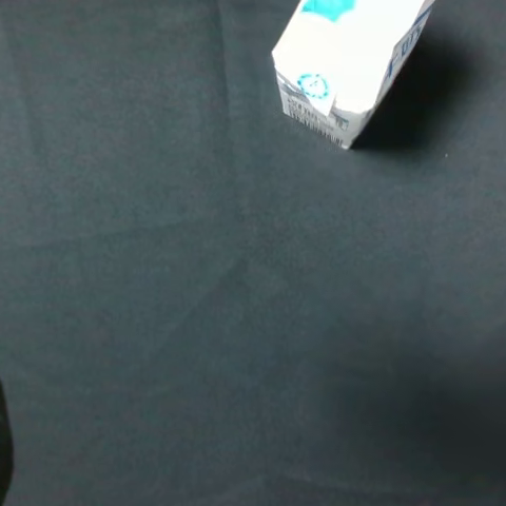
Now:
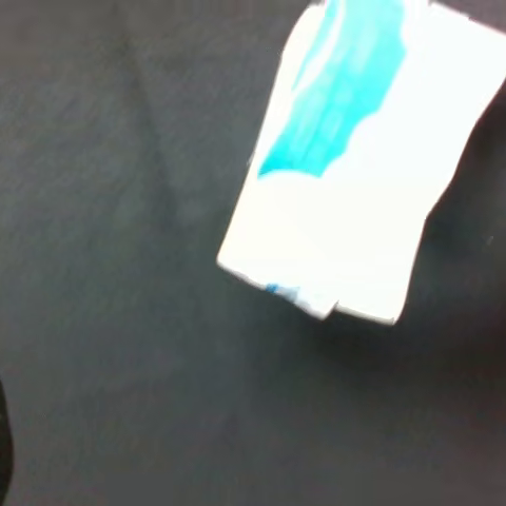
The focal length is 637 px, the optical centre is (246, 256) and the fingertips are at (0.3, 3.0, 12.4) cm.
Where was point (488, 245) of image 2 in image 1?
[444, 157]
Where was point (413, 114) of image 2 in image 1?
out of view
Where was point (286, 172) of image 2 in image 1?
[316, 15]
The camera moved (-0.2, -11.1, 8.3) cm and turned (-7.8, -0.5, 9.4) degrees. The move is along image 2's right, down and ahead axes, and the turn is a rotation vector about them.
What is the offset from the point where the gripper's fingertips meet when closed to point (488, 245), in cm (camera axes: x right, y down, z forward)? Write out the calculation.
In image 1: (444, 157)
Lens distortion: small
Without the rotation = (444, 157) rotated by (7.8, 0.5, -9.4) degrees = (430, 32)
Parallax in y = 32 - 245 = -213 px
Pixels from centre = 32 - 256 = -224 px
Depth = (focal length * move down - pixels from centre * move ahead) / parallax = (637 * (-11.1) - (-224) * 8.3) / (-213) = (-7070.7 - (-1859.2)) / (-213) = -5211.5 / (-213) = 24.5 cm
Right of the camera = (x - centre x) * depth / focal length = (488 - 246) * 24.5 / 637 = 9.3 cm
Down from the camera = (y - centre y) * depth / focal length = (245 - 256) * 24.5 / 637 = -0.4 cm
Offset = (right, down, depth) - fingertips = (9.3, -0.4, 24.5) - (0.3, 3.0, 12.4) = (9.0, -3.4, 12.1) cm
Between the fingers? no
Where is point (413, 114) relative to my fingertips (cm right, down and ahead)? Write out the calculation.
In image 1: out of view, so can't triangulate
Depth by eye: about 14.4 cm
Right of the camera = (x - centre x) * depth / focal length = (413 - 246) * 14.4 / 637 = 3.8 cm
Down from the camera = (y - centre y) * depth / focal length = (114 - 256) * 14.4 / 637 = -3.2 cm
Offset = (right, down, depth) - fingertips = (3.8, -3.2, 14.4) - (0.3, 3.0, 12.4) = (3.5, -6.2, 2.0) cm
Between the fingers? no
